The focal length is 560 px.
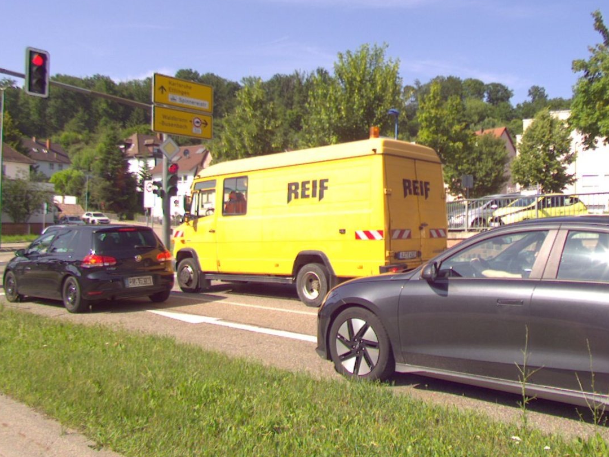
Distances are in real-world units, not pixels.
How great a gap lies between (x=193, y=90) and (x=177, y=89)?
61 centimetres

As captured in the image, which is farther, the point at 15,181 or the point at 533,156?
the point at 15,181

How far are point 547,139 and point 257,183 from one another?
31.8m

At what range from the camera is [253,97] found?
32.2 m

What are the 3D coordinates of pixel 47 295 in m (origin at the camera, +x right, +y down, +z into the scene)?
(-4.37, 1.10, 10.34)

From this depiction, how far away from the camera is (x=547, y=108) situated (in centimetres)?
3844

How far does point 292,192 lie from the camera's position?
1016cm

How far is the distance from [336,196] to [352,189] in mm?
352

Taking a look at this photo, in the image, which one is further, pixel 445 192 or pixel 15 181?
pixel 15 181

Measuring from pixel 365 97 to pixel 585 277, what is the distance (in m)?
18.6

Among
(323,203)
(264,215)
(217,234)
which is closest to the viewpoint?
(323,203)

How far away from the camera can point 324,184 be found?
9645mm

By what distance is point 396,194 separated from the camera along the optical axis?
8952 mm

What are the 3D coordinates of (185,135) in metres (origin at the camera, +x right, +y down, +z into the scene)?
(-4.09, -3.18, 20.24)

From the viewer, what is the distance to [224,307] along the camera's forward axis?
1028 centimetres

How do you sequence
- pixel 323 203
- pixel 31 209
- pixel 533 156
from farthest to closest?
pixel 31 209 > pixel 533 156 > pixel 323 203

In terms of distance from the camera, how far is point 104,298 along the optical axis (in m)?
9.69

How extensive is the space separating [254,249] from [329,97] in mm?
13359

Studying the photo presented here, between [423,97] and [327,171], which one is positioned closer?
[327,171]

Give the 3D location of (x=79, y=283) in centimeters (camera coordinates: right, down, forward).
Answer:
(-357, 85, 959)

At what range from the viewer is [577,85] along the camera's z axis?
1523 cm

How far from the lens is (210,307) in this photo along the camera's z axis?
399 inches

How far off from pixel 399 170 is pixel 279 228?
2.54m
